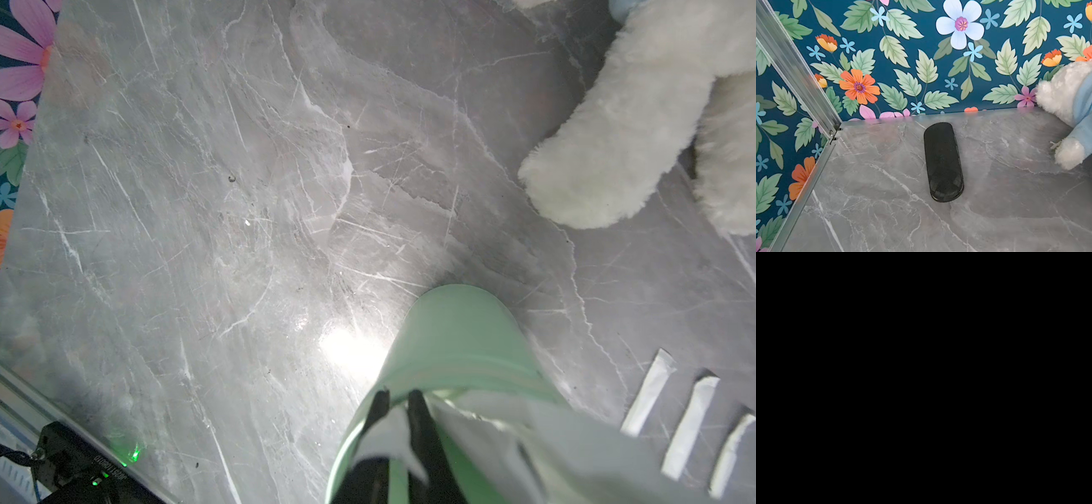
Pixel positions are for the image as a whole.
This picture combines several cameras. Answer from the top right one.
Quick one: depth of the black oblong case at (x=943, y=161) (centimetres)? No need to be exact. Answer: approx. 43 centimetres
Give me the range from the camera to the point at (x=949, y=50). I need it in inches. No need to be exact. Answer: approx. 19 inches
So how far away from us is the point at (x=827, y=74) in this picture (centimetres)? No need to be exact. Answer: approx. 57 centimetres
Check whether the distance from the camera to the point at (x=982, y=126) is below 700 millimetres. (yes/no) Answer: yes
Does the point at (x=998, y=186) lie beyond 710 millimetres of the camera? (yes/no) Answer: no
